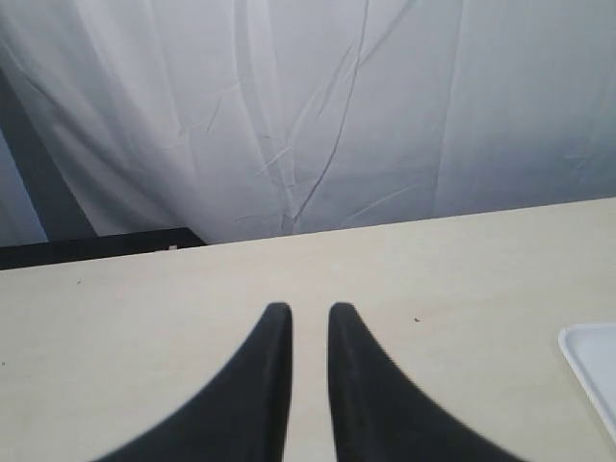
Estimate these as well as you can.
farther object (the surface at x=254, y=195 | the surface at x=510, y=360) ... surface at x=254, y=195
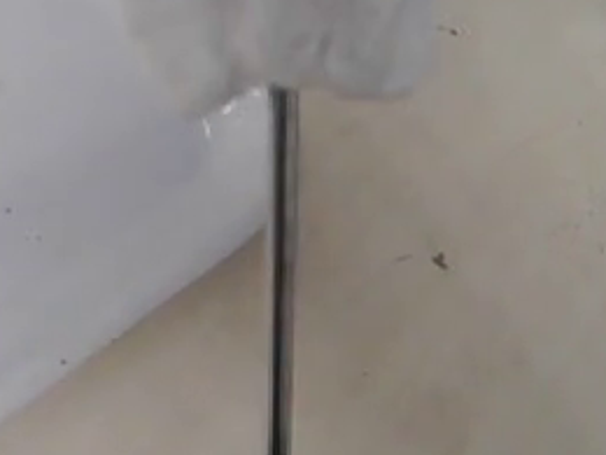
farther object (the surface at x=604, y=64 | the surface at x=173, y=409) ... surface at x=604, y=64
